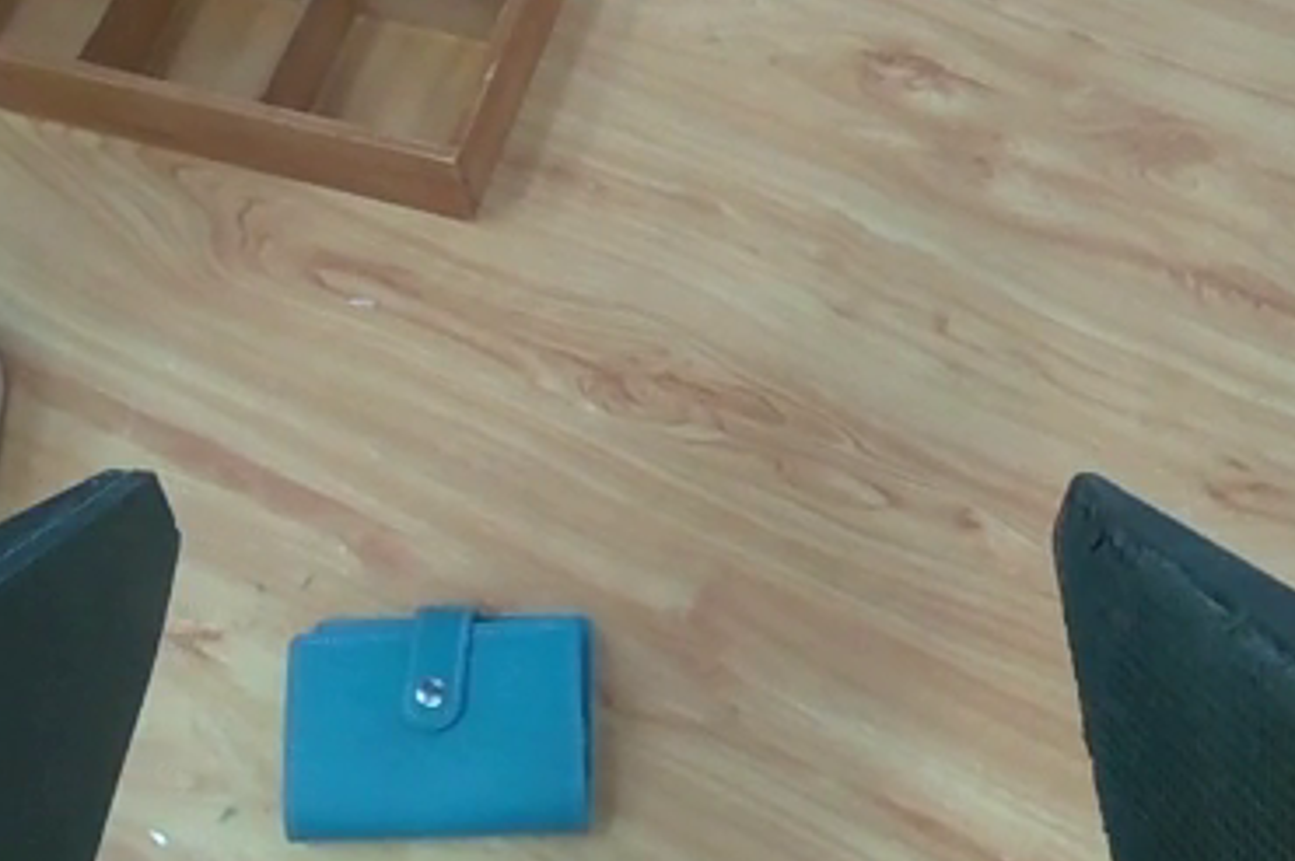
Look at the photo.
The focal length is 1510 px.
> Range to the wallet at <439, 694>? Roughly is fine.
53 centimeters
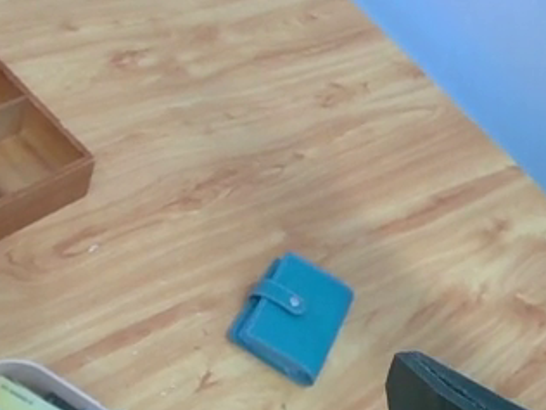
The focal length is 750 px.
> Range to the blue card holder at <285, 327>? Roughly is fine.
61 centimeters
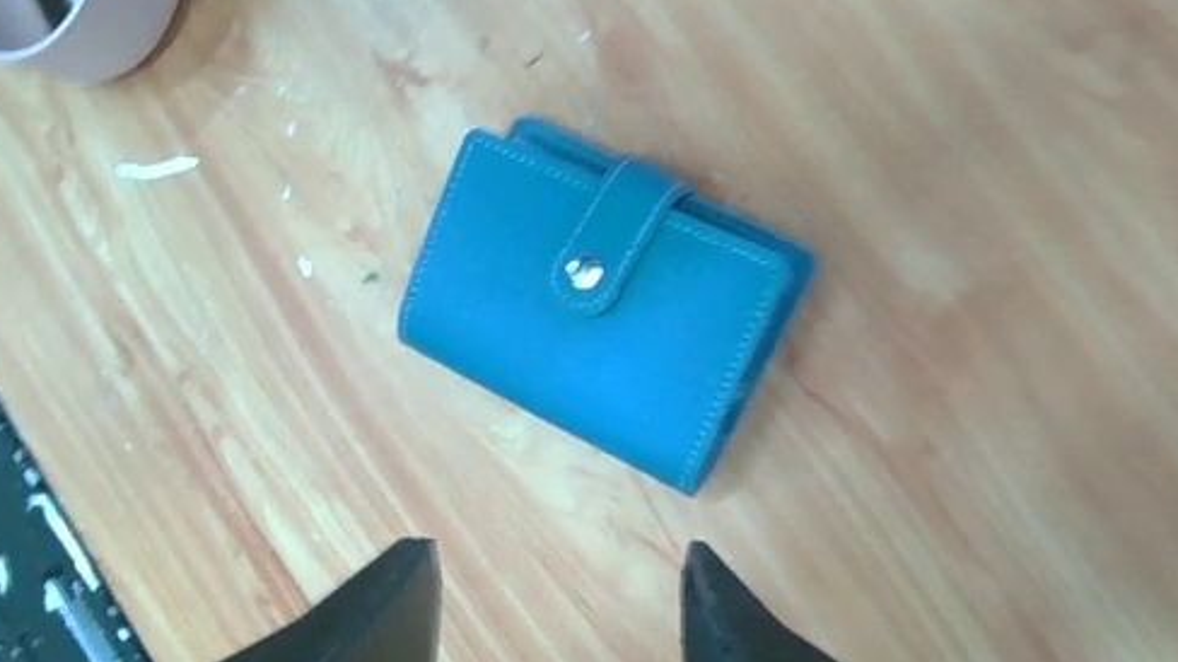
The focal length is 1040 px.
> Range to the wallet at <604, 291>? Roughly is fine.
29 centimeters
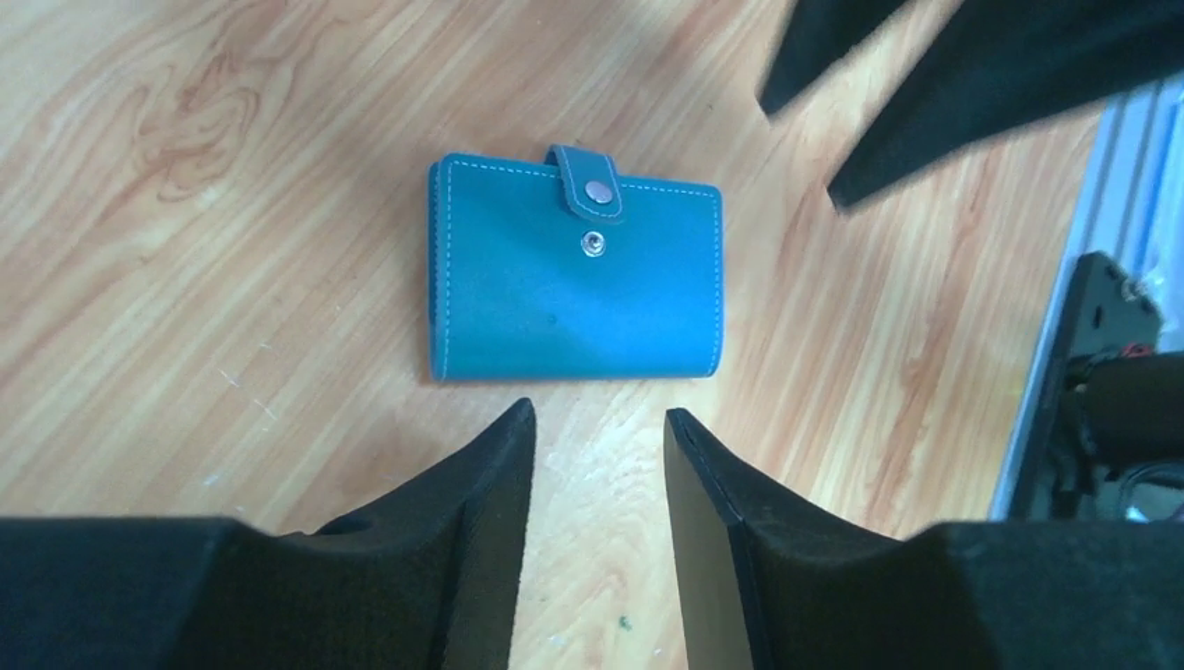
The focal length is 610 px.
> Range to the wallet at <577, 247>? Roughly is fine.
21 centimeters
